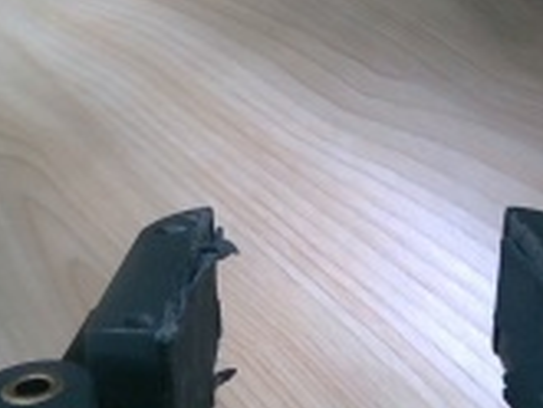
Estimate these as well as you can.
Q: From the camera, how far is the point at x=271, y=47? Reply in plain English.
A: Relative to the camera, the point at x=271, y=47 sits at a depth of 29.2 cm.
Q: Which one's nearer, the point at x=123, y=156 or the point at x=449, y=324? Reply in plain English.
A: In the depth comparison of the point at x=123, y=156 and the point at x=449, y=324, the closer one is the point at x=449, y=324.
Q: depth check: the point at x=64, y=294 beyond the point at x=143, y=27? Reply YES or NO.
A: NO.
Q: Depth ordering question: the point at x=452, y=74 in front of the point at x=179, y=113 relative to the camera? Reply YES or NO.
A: YES.
